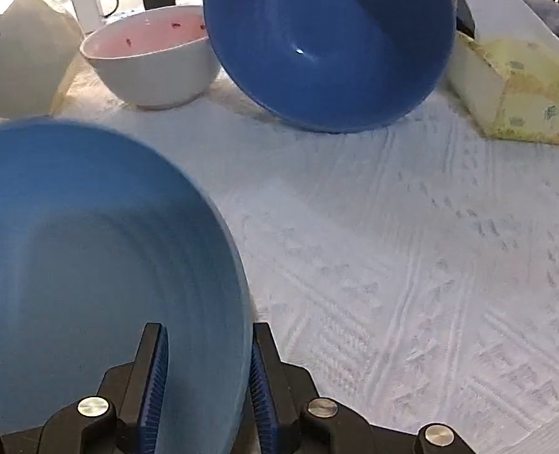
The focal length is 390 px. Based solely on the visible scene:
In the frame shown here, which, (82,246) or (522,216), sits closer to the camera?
(82,246)

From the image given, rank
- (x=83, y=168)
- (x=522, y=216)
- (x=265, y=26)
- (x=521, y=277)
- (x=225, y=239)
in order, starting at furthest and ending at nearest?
1. (x=265, y=26)
2. (x=522, y=216)
3. (x=521, y=277)
4. (x=83, y=168)
5. (x=225, y=239)

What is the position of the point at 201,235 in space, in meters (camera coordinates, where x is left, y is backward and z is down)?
(0.028, -0.136, 0.003)

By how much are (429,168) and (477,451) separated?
6.50 inches

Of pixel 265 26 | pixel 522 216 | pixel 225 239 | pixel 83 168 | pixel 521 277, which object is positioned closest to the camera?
pixel 225 239

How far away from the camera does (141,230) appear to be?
148 millimetres

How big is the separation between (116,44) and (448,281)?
0.31m

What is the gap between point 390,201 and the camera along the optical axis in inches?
8.30

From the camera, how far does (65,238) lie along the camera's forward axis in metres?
0.15

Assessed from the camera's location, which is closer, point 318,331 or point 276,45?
point 318,331

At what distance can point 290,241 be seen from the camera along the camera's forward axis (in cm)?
19.3

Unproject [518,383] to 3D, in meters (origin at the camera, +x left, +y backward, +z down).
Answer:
(-0.109, -0.138, 0.066)

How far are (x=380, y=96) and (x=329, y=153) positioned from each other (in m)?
0.07

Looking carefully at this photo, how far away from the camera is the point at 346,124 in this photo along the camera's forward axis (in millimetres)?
250

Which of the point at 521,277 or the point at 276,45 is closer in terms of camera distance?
the point at 521,277

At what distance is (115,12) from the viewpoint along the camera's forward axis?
16.16 inches

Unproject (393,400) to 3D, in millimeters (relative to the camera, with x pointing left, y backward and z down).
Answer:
(-47, -138, 67)

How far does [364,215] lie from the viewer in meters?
0.20

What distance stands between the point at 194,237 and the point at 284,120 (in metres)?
0.15

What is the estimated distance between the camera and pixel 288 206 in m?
0.21

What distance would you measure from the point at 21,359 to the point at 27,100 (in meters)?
0.22

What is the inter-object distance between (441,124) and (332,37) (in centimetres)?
11.1

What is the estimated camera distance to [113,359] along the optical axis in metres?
0.12
